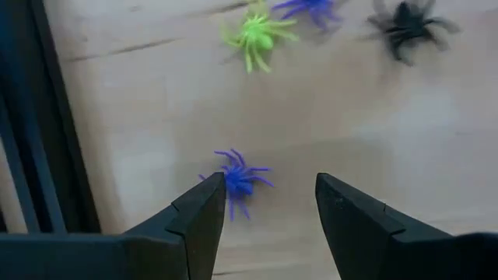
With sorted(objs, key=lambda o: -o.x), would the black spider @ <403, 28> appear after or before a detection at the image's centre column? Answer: Before
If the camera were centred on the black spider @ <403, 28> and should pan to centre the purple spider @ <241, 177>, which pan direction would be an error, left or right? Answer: Right
